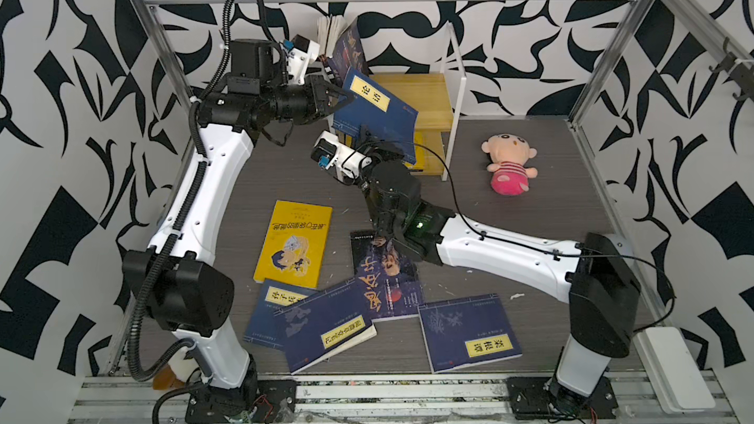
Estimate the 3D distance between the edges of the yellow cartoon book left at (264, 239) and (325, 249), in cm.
15.0
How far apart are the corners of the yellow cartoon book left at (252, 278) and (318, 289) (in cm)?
15.2
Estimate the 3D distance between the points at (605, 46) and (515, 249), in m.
0.852
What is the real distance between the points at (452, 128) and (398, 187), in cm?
41.9
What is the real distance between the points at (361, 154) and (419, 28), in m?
0.550
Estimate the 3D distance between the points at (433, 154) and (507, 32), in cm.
60.3
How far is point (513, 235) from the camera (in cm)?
53.3
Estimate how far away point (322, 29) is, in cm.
84.0
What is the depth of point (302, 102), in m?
0.661
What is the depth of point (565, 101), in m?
1.242
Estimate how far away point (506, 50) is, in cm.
111.6
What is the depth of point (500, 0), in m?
1.008
